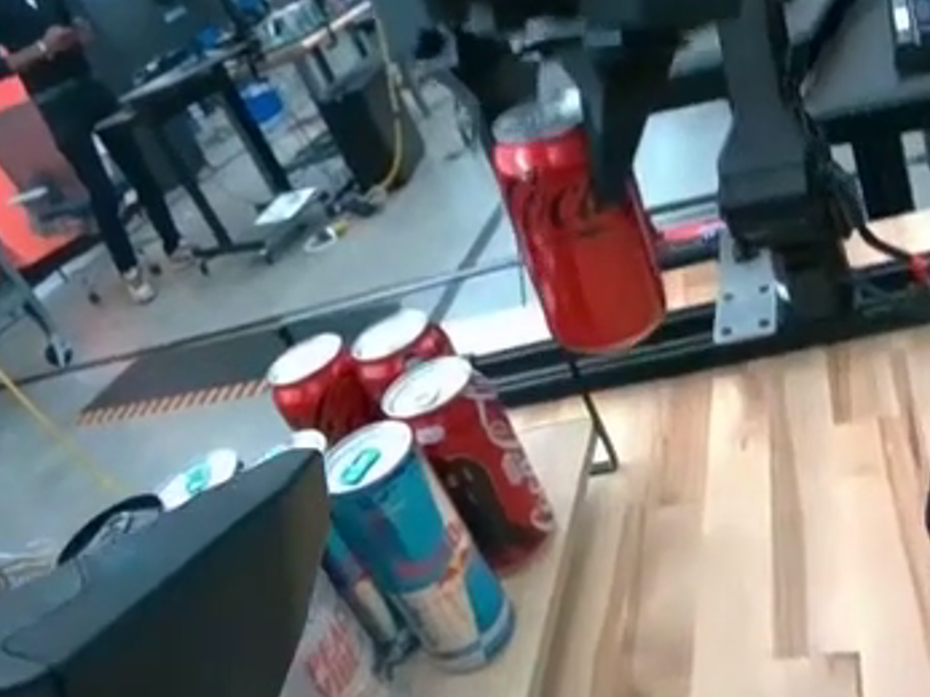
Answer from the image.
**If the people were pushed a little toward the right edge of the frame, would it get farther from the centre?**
no

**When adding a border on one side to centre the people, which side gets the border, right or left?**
left

